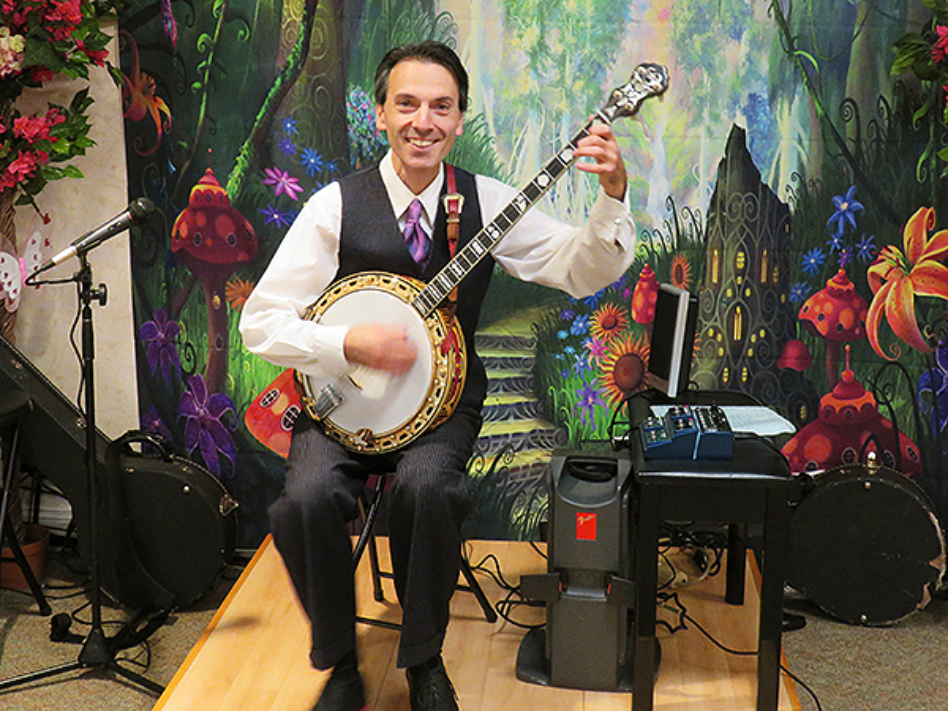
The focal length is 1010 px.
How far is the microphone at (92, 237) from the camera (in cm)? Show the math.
Opposite edges: (30, 279), (149, 199)
True size parallel to the image plane ≈ 35.5 cm
Size in pixels = √((149 − 30)² + (279 − 199)²) = 143 px
Distance = focal length × true size ÷ size in pixels = 1010 × 35.5 ÷ 143 = 250.7 cm
